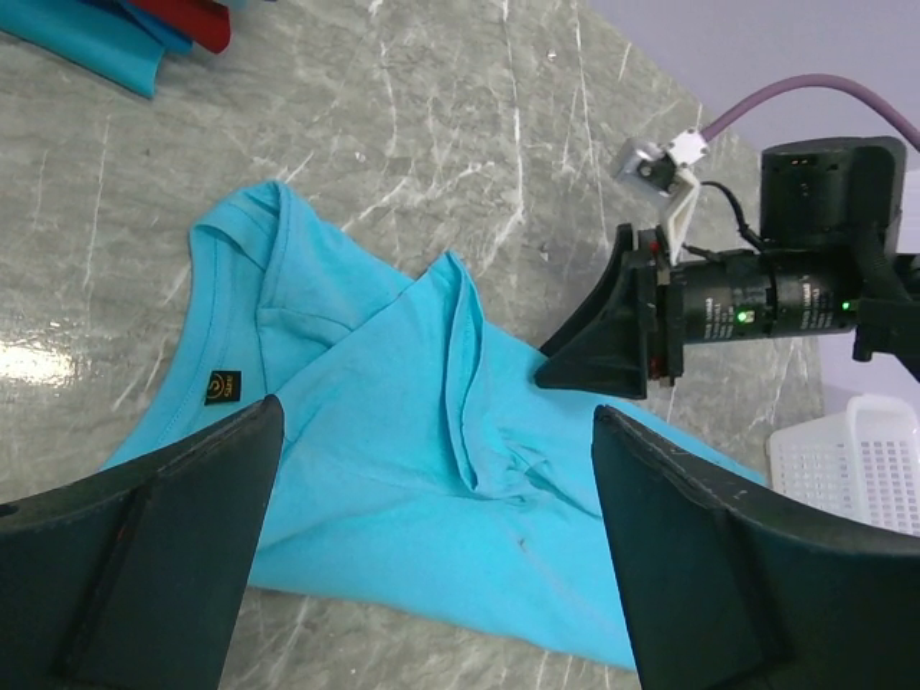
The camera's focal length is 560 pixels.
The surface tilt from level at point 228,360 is 5°.
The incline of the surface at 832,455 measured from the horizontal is 68°.
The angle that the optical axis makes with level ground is 50°.
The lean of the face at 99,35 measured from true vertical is 73°.
